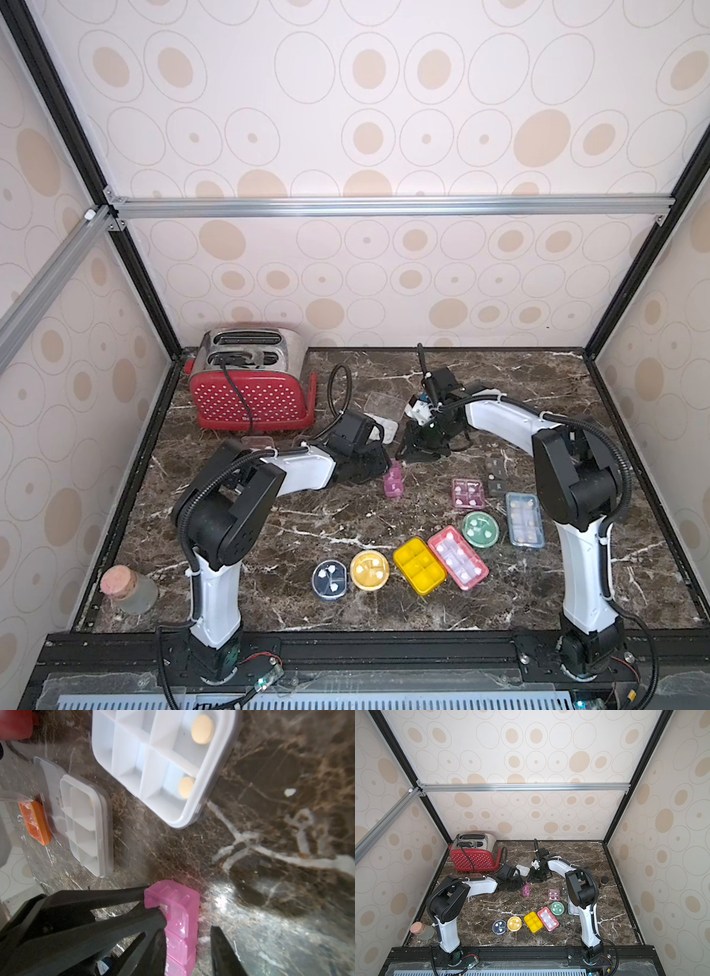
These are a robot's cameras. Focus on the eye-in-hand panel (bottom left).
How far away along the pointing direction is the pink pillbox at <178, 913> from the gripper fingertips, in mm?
15 mm

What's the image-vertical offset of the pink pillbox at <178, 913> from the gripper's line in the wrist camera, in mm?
1 mm up

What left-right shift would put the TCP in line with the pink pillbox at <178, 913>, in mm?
8 mm left

